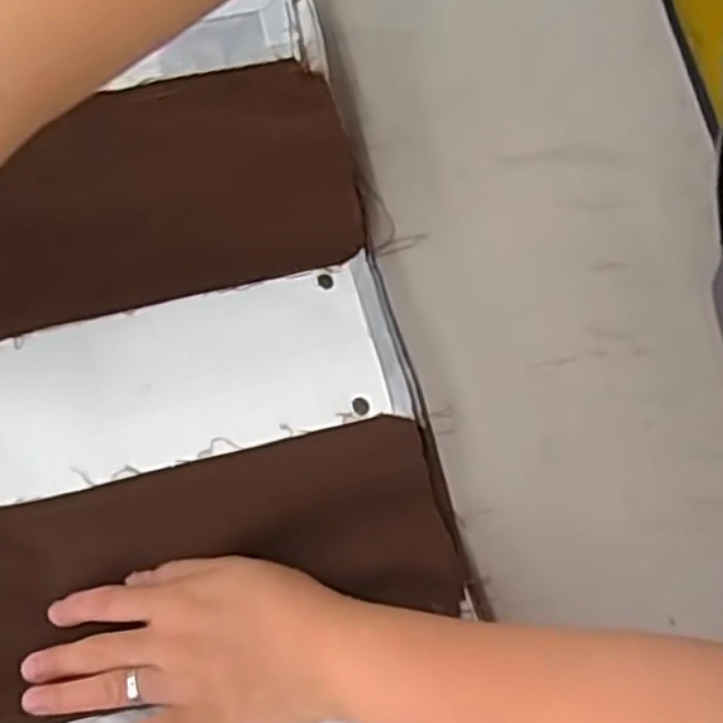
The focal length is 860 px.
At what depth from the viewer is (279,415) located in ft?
1.43

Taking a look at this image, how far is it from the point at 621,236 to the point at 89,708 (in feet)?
1.23

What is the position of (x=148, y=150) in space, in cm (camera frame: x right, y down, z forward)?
(-11.1, -10.9, 44.9)

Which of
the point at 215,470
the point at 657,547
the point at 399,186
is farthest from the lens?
the point at 399,186

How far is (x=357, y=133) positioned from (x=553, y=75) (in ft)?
0.40

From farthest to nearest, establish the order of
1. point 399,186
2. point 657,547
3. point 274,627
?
point 399,186 → point 657,547 → point 274,627

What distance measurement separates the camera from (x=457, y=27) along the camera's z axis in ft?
1.79

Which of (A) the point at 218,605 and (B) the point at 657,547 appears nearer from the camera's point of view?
(A) the point at 218,605

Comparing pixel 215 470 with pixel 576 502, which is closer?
pixel 215 470

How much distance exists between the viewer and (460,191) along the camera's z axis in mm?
519

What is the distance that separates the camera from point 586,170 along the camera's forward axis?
20.58 inches

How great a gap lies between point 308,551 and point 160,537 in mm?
73

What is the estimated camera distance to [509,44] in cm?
54.5

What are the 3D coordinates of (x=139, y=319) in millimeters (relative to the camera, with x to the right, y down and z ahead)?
(-118, -22, 451)

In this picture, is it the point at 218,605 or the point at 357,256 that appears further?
the point at 357,256

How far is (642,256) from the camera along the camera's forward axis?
0.51 meters

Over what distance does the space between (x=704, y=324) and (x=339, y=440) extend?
0.700ft

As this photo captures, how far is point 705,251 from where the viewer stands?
507 millimetres

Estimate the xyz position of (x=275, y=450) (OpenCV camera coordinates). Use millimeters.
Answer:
(-44, 45, 430)

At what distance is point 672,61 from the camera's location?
0.54 meters

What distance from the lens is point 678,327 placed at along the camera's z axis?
49.9 centimetres

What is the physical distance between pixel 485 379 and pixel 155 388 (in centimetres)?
17.9

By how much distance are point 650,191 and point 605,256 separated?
45 mm
